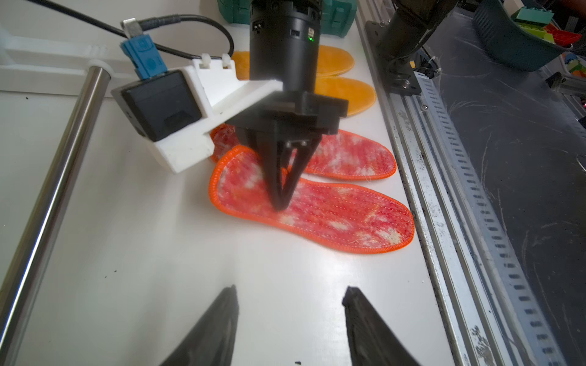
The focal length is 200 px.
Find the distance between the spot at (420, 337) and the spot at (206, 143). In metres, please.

0.250 m

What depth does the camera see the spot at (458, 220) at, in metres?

0.267 m

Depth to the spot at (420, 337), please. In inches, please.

7.8 in

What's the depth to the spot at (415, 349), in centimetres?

19.3 cm

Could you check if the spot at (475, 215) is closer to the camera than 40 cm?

yes

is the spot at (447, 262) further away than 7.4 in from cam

yes

